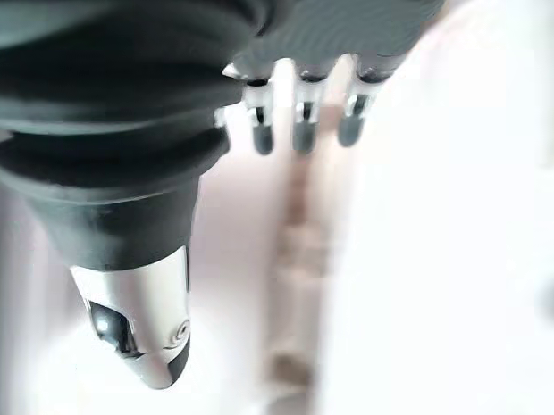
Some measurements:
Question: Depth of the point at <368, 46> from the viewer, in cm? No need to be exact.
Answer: The depth is 9 centimeters.

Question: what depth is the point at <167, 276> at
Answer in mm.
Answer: It's roughly 102 millimeters from the lens.

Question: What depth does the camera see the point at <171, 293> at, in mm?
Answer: I'd estimate 108 millimeters.

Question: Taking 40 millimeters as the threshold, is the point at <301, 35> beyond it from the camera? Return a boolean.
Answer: true

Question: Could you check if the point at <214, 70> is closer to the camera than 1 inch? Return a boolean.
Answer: false

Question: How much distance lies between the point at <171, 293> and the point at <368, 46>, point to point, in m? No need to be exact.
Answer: Straight line: 0.11 meters.

